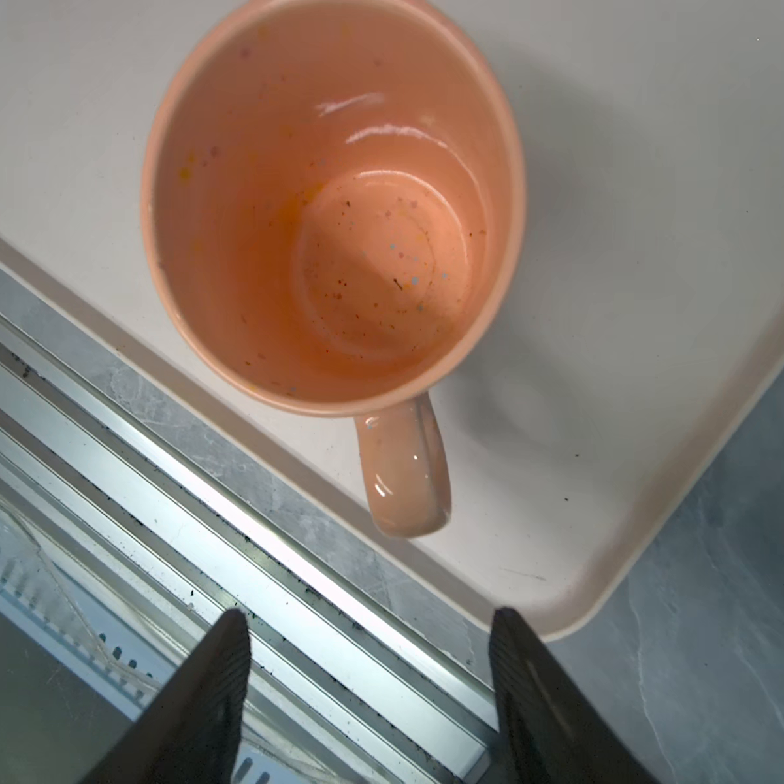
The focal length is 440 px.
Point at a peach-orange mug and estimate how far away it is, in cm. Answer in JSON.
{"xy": [333, 200], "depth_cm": 18.0}
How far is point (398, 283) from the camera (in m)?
0.18
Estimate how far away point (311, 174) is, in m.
0.17
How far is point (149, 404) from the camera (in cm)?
22.1
